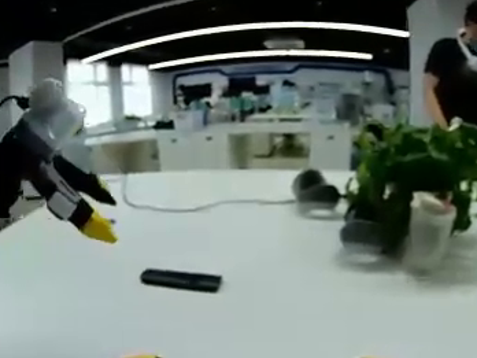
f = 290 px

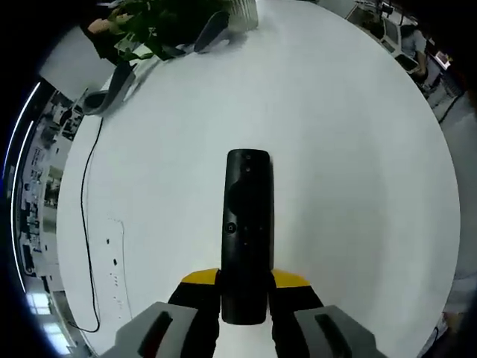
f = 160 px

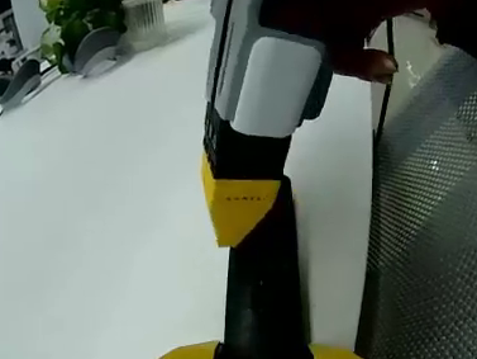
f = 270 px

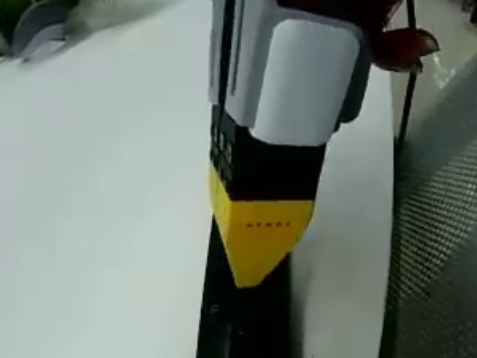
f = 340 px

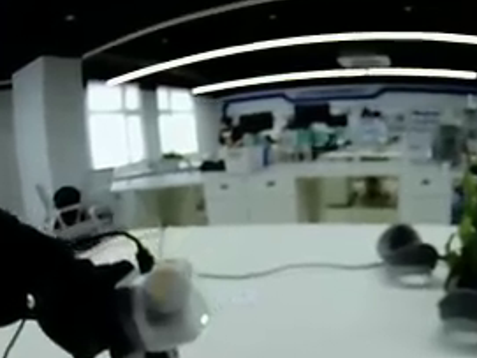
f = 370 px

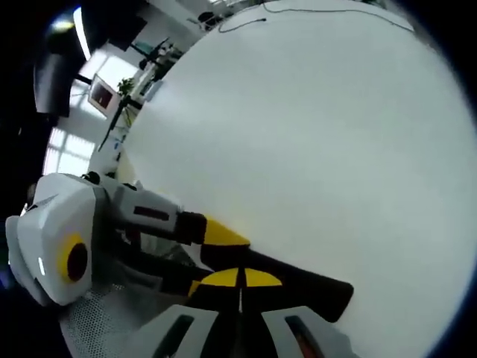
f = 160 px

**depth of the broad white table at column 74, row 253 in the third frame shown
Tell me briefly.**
Somewhere near 0.164 m.

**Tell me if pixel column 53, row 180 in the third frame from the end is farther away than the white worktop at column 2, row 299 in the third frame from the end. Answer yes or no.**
Yes

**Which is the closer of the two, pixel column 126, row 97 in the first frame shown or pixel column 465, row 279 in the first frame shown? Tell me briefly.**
Pixel column 465, row 279 in the first frame shown sits closer.

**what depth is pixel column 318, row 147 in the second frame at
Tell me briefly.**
0.142 m from the camera.

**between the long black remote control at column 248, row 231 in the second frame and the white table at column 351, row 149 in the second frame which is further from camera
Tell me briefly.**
The white table is the more distant one.

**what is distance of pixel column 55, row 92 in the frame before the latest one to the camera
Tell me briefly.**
I'd say 3.942 m.

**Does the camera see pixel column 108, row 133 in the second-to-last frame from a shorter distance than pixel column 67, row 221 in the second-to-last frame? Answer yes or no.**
No

